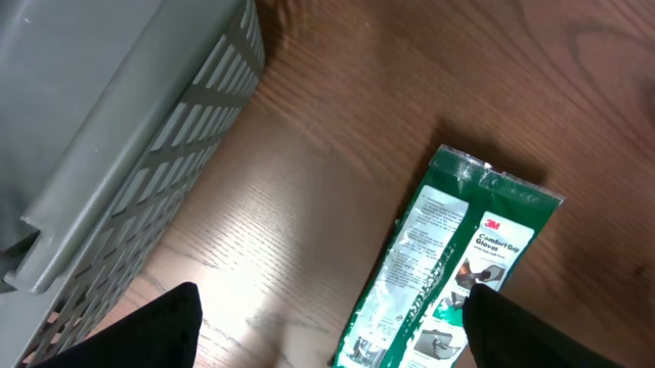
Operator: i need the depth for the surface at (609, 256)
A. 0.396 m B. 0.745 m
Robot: A. 0.396 m
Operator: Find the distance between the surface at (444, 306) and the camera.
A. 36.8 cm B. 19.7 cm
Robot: A. 36.8 cm
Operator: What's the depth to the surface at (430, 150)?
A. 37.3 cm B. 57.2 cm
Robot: A. 37.3 cm
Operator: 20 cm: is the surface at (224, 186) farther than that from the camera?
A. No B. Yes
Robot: B. Yes
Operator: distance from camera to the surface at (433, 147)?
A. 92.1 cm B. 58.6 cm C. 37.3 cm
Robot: C. 37.3 cm
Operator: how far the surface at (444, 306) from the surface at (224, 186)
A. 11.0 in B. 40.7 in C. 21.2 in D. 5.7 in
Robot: A. 11.0 in
